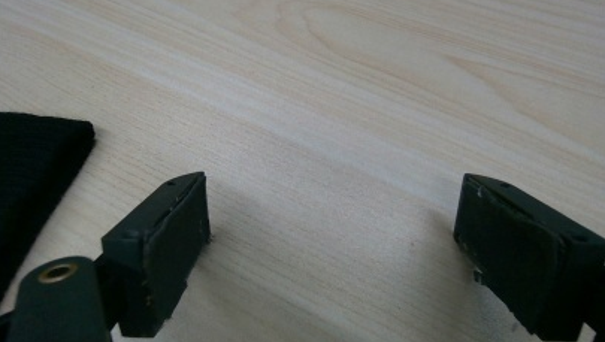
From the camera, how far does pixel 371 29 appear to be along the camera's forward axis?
15.1 centimetres

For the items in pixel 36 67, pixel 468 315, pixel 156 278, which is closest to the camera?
pixel 156 278

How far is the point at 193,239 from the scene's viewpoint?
0.079m

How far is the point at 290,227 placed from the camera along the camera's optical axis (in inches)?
4.20

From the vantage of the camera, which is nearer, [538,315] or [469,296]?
[538,315]

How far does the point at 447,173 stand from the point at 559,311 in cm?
6.1

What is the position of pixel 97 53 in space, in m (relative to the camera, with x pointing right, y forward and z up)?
(-0.092, 0.145, 0.053)

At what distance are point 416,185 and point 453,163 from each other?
17mm

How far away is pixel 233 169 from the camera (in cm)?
11.7

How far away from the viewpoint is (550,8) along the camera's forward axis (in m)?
0.158

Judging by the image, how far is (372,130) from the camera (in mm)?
124

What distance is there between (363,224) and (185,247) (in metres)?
0.057

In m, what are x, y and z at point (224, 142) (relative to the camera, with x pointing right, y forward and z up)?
(-0.029, 0.122, 0.011)

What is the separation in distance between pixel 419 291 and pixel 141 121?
117 mm

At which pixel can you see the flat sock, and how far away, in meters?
(27,159), 0.106 meters

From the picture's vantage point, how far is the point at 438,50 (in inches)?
5.70

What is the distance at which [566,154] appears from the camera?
120 mm

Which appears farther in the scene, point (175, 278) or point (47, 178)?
point (47, 178)
